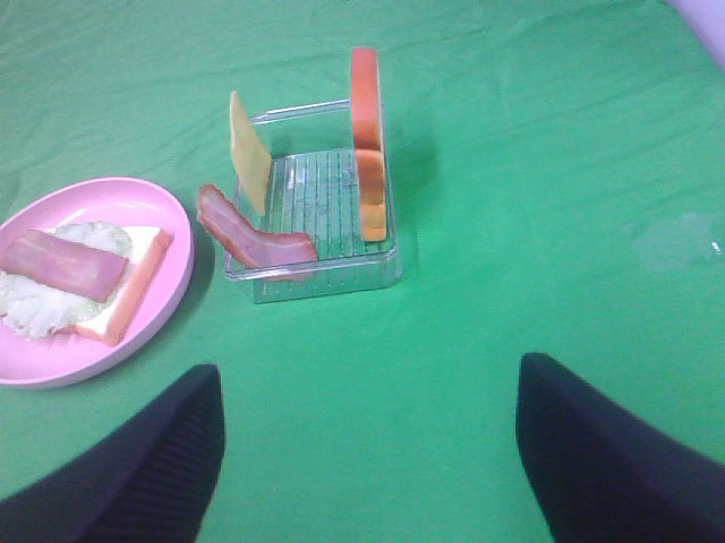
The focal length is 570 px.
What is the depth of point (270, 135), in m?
0.575
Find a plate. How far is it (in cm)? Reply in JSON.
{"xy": [59, 359], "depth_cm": 44.7}
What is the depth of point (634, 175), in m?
0.475
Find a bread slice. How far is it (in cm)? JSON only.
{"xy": [107, 327], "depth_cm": 44.3}
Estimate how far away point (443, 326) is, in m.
0.417
